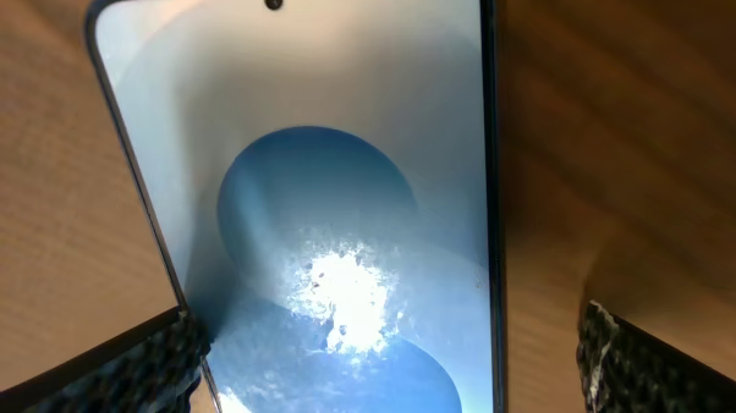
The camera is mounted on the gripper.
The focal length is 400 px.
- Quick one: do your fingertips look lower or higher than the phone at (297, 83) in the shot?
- Lower.
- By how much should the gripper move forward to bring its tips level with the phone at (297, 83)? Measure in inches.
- ~0.4 in.
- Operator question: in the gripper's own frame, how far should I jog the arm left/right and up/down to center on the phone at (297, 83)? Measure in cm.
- 1.8 cm left, 5.7 cm up.
